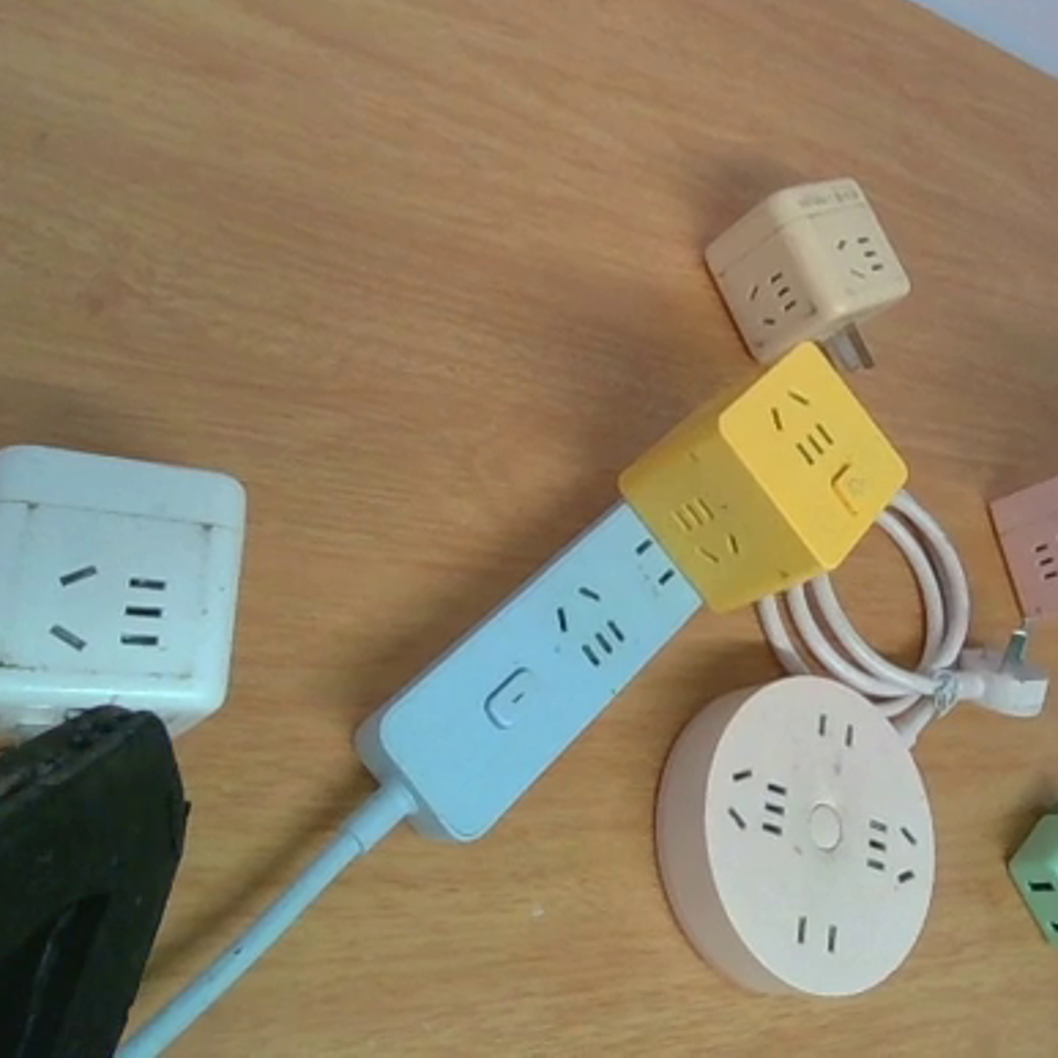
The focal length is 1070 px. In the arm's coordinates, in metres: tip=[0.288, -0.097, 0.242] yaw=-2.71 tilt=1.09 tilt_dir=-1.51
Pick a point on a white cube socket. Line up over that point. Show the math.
White cube socket: at (94, 589)
Going straight down, the gripper lands at: (136, 909)
Offset right in the picture ≈ -0.035 m
Offset up in the picture ≈ 0.059 m
Picture right, in the arm's axes = (cos(yaw), sin(yaw)) = (cos(-2.71), sin(-2.71)) = (-0.908, -0.418)
Picture up, in the arm's axes = (-sin(yaw), cos(yaw)) = (0.418, -0.908)
Move = offset right × picture right + offset up × picture up = -0.035 × (-0.908, -0.418) + 0.059 × (0.418, -0.908) = (0.056, -0.039) m
New position = tip + move = (0.288, -0.097) + (0.056, -0.039) = (0.344, -0.136) m
Distance to move = √(0.056² + (-0.039)²) = 0.068 m
Lined up to begin with (within 0.02 m)? 0.068 ≥ 0.02, so no
